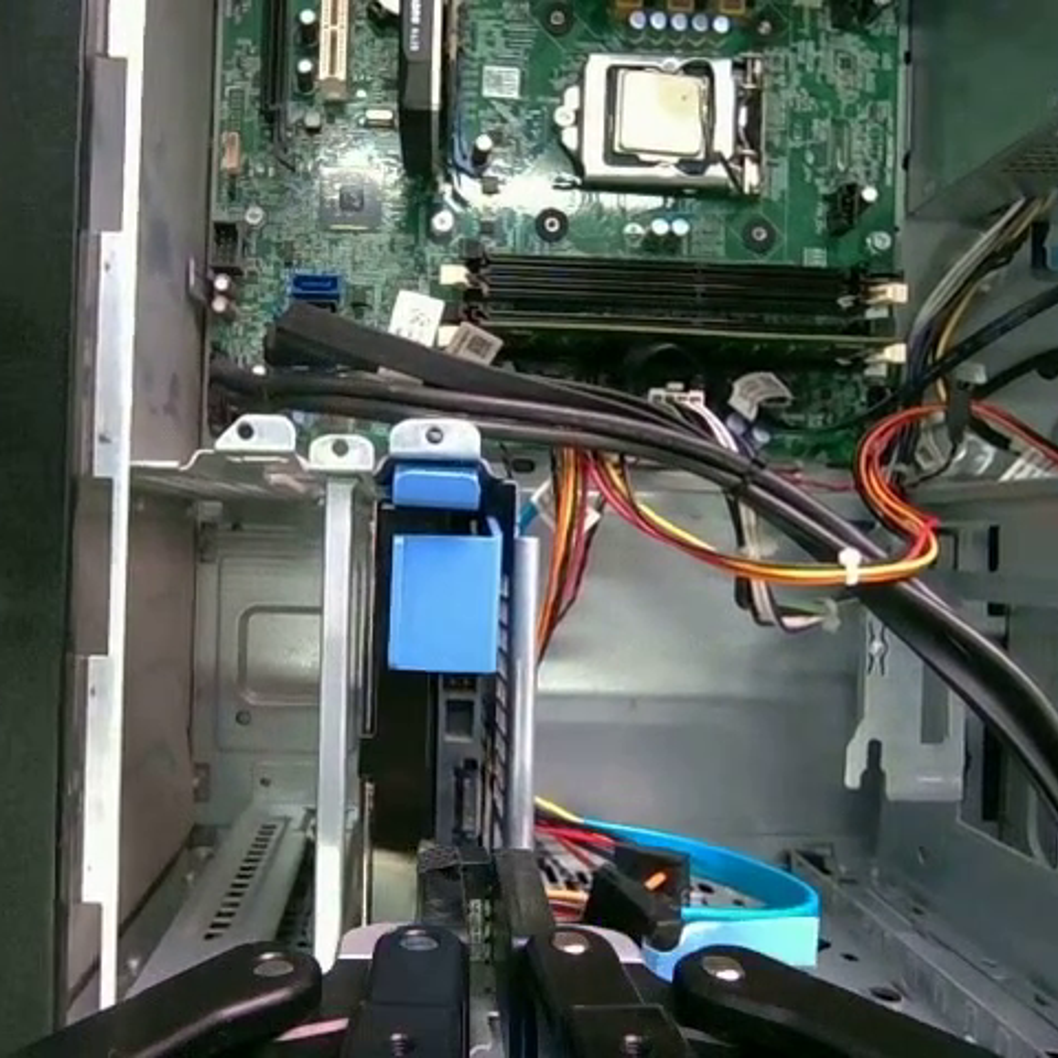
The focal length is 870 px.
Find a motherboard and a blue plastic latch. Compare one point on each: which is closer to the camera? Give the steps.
Motherboard: pixel (598, 181), depth ≈ 30.6 cm
Blue plastic latch: pixel (448, 578), depth ≈ 16.6 cm
Depths: 16.6 < 30.6
Closer: blue plastic latch
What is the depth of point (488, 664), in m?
0.167
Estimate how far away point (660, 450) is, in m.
0.249
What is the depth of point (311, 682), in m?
0.320
